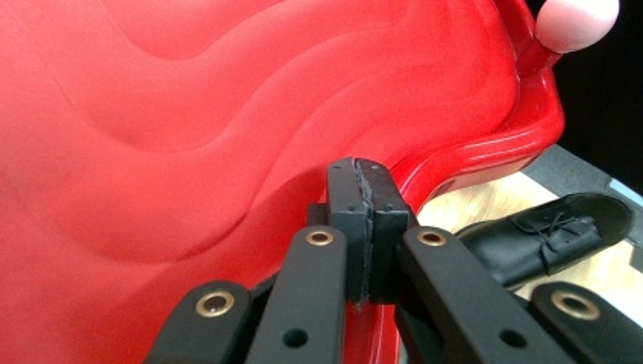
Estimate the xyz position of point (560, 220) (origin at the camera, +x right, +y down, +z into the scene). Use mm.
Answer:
(297, 48, 407)

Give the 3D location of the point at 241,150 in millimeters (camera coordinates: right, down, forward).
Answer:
(-26, -10, 105)

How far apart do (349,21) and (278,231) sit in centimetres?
8.8

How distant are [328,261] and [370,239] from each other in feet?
0.071

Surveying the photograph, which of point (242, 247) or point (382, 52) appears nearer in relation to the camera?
point (242, 247)

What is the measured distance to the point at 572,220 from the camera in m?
0.404

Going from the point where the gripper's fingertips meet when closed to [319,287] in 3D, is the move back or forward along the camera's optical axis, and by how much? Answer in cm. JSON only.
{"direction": "back", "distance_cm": 5.5}

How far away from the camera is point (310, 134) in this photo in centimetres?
11.8

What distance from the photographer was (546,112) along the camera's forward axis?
150mm

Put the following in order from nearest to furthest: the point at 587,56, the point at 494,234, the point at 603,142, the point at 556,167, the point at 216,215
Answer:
the point at 216,215 → the point at 494,234 → the point at 587,56 → the point at 603,142 → the point at 556,167

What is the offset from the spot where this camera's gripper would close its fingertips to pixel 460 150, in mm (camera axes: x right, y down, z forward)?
(44, -14, 15)

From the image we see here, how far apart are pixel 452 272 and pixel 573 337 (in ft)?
0.062

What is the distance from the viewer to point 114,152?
88mm

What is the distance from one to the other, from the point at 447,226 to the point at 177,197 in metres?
0.458

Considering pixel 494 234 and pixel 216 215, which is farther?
pixel 494 234

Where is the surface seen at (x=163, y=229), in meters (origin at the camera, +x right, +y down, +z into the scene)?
(-0.045, 0.013, 0.092)

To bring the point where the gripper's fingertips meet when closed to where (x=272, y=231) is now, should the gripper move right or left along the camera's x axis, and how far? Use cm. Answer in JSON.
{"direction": "left", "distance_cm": 2.6}

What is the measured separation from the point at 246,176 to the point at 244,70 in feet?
0.116

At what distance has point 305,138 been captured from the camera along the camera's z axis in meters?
0.117

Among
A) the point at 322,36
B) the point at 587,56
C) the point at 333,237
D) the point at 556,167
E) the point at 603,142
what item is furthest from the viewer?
the point at 556,167

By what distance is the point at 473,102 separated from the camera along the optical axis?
157mm

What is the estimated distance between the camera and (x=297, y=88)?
0.388 ft

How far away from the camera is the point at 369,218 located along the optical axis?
0.080 metres

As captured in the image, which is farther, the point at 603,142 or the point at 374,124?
the point at 603,142

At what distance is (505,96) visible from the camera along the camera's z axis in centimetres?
16.6

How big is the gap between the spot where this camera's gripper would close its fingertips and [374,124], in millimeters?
34

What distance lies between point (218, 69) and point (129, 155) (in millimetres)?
37
